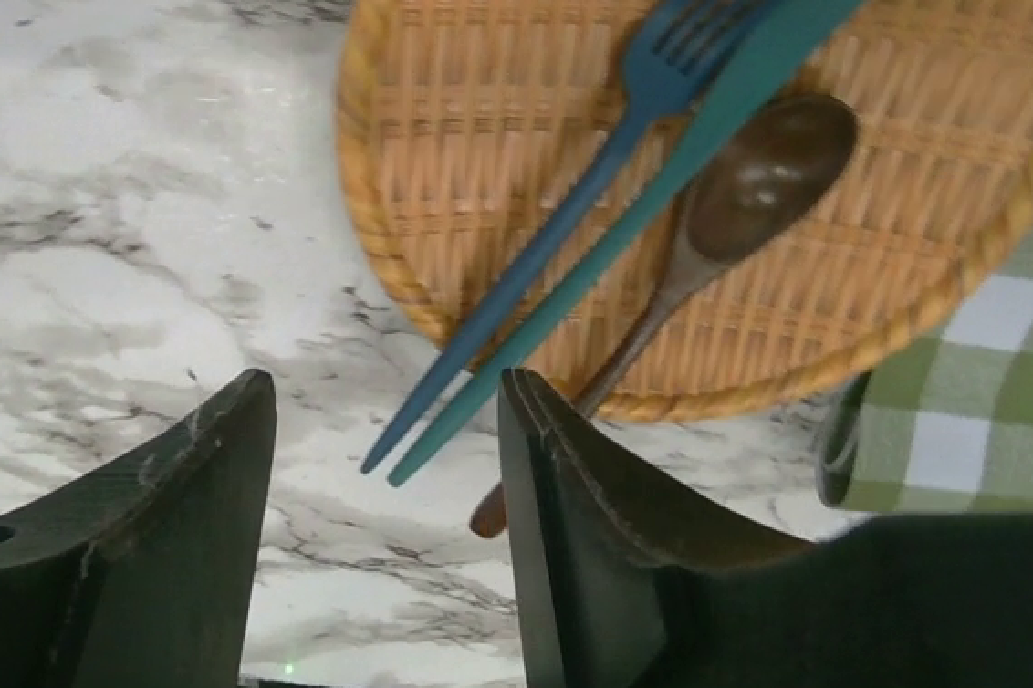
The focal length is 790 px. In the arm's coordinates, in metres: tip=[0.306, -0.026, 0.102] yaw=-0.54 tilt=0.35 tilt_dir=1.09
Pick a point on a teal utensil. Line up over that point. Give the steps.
Teal utensil: pixel (822, 2)
Going straight down, the gripper lands at: (404, 227)
Error right in the image ≈ 0.096 m
Error up in the image ≈ 0.058 m
Image right, in the arm's axes = (cos(yaw), sin(yaw)) = (cos(-0.54), sin(-0.54)) = (0.858, -0.514)
Image up, in the arm's axes = (-sin(yaw), cos(yaw)) = (0.514, 0.858)
Move = error right × image right + error up × image up = 0.096 × (0.858, -0.514) + 0.058 × (0.514, 0.858) = (0.112, 0.000) m
Goal = tip + move = (0.306, -0.026) + (0.112, 0.000) = (0.418, -0.026) m
Distance to move = √(0.112² + 0.000²) = 0.112 m
Lined up to begin with (within 0.02 m)? 0.112 ≥ 0.02, so no
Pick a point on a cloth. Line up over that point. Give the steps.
Cloth: pixel (1026, 415)
Going straight down, the gripper lands at: (404, 227)
Error right in the image ≈ 0.199 m
Error up in the image ≈ -0.069 m
Image right, in the arm's axes = (cos(yaw), sin(yaw)) = (cos(-0.54), sin(-0.54)) = (0.858, -0.514)
Image up, in the arm's axes = (-sin(yaw), cos(yaw)) = (0.514, 0.858)
Move = error right × image right + error up × image up = 0.199 × (0.858, -0.514) + (-0.069) × (0.514, 0.858) = (0.135, -0.161) m
Goal = tip + move = (0.306, -0.026) + (0.135, -0.161) = (0.441, -0.187) m
Distance to move = √(0.135² + (-0.161)²) = 0.210 m
Lined up to begin with (within 0.02 m)? 0.210 ≥ 0.02, so no
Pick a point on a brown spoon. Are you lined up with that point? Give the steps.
Brown spoon: pixel (767, 177)
Going straight down, the gripper lands at: (404, 227)
Error right in the image ≈ 0.089 m
Error up in the image ≈ 0.018 m
Image right, in the arm's axes = (cos(yaw), sin(yaw)) = (cos(-0.54), sin(-0.54)) = (0.858, -0.514)
Image up, in the arm's axes = (-sin(yaw), cos(yaw)) = (0.514, 0.858)
Move = error right × image right + error up × image up = 0.089 × (0.858, -0.514) + 0.018 × (0.514, 0.858) = (0.086, -0.030) m
Goal = tip + move = (0.306, -0.026) + (0.086, -0.030) = (0.392, -0.056) m
Distance to move = √(0.086² + (-0.030)²) = 0.091 m
Lined up (within 0.02 m)? 0.091 ≥ 0.02, so no
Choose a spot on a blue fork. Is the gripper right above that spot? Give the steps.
Blue fork: pixel (698, 22)
Going straight down, the gripper lands at: (404, 227)
Error right in the image ≈ 0.070 m
Error up in the image ≈ 0.052 m
Image right, in the arm's axes = (cos(yaw), sin(yaw)) = (cos(-0.54), sin(-0.54)) = (0.858, -0.514)
Image up, in the arm's axes = (-sin(yaw), cos(yaw)) = (0.514, 0.858)
Move = error right × image right + error up × image up = 0.070 × (0.858, -0.514) + 0.052 × (0.514, 0.858) = (0.087, 0.009) m
Goal = tip + move = (0.306, -0.026) + (0.087, 0.009) = (0.393, -0.017) m
Distance to move = √(0.087² + 0.009²) = 0.087 m
Lined up (within 0.02 m)? 0.087 ≥ 0.02, so no
